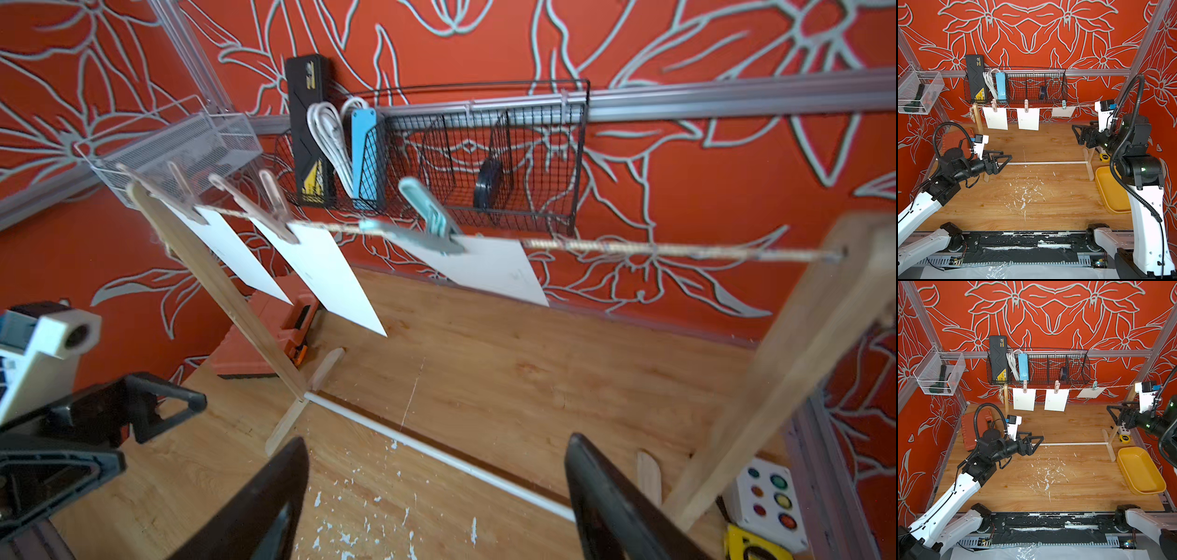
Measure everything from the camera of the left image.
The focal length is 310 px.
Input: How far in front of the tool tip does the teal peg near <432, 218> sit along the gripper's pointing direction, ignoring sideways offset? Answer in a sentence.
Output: Along the tool axis, the teal peg near <432, 218> sits beyond the tool tip by 110 mm.
